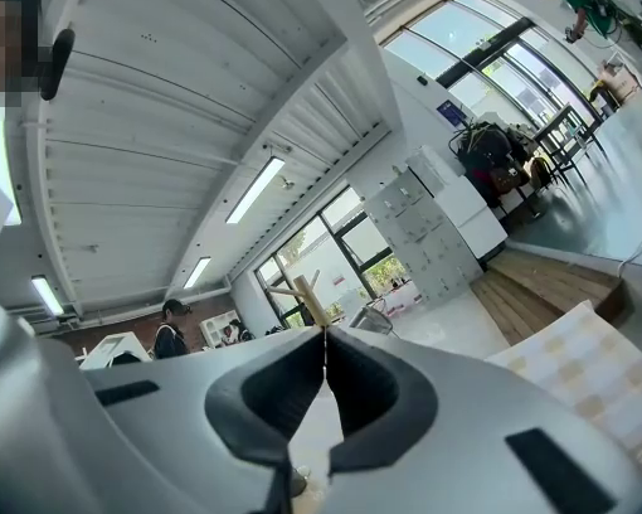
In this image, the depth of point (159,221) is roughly 209.2 cm.
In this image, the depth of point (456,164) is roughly 233.7 cm.
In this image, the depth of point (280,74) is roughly 131.4 cm.
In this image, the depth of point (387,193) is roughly 258.3 cm.
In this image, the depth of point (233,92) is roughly 126.7 cm.
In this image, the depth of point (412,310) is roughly 283.3 cm.
